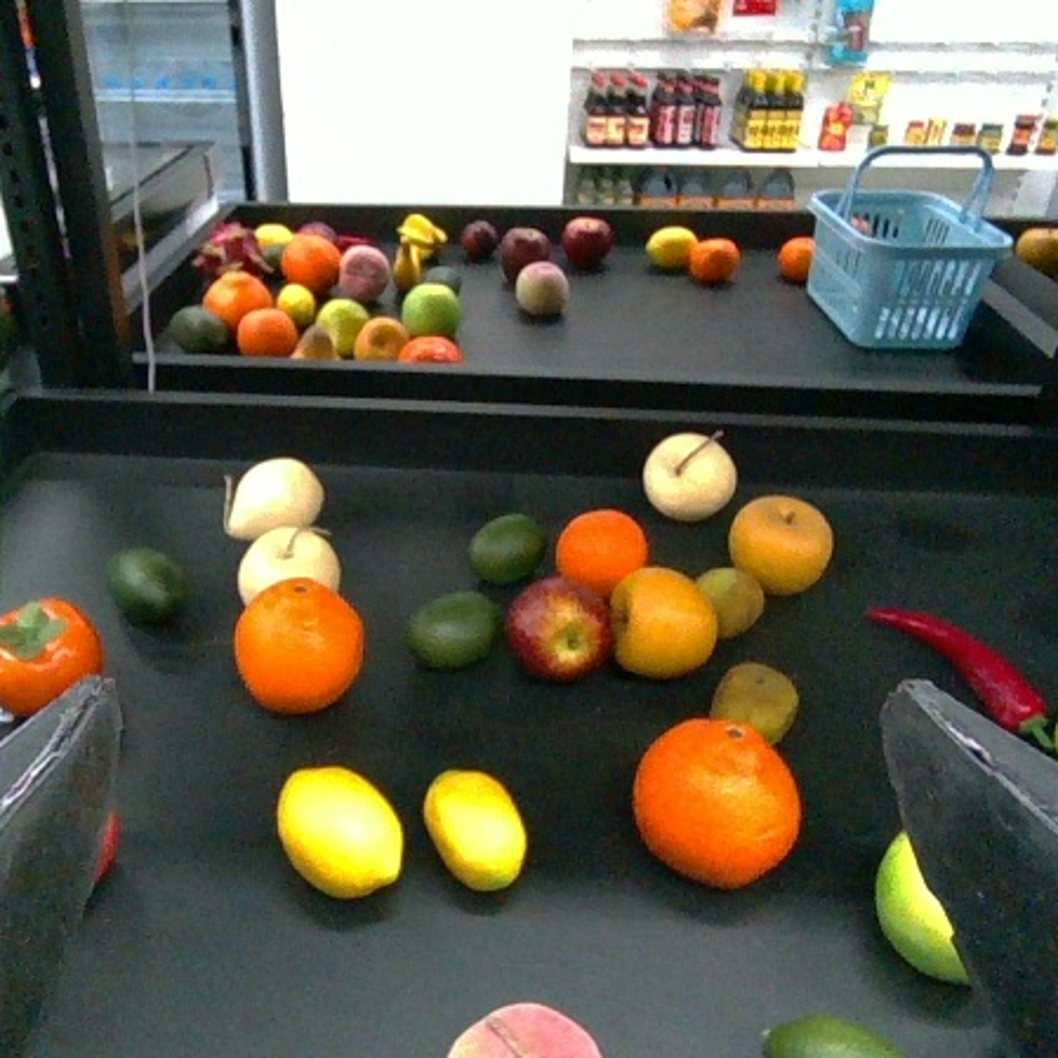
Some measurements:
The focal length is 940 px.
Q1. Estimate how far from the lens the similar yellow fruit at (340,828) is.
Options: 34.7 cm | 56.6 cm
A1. 56.6 cm

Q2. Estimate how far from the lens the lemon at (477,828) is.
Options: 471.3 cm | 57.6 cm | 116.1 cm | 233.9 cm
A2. 57.6 cm

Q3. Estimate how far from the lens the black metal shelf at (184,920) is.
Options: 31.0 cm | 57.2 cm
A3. 57.2 cm

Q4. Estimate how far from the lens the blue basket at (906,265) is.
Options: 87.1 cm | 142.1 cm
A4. 142.1 cm

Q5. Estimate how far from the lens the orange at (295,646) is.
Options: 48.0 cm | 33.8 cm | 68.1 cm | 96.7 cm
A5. 68.1 cm

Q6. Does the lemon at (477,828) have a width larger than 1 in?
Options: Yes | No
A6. Yes

